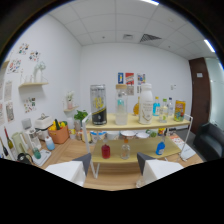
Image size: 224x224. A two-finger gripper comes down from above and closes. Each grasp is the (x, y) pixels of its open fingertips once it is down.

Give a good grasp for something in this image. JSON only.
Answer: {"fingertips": [[99, 146], [112, 145]]}

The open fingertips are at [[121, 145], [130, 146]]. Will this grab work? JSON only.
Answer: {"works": true}

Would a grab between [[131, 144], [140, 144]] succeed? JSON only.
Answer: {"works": false, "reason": "misses"}

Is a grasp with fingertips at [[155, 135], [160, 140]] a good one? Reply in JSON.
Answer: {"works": false, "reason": "finger_hits_object"}

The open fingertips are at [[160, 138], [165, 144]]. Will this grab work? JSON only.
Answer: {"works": true}

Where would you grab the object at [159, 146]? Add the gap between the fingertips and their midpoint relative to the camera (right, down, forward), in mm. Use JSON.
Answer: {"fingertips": [[158, 142], [167, 140]], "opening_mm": 54, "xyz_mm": [233, 134, 336]}

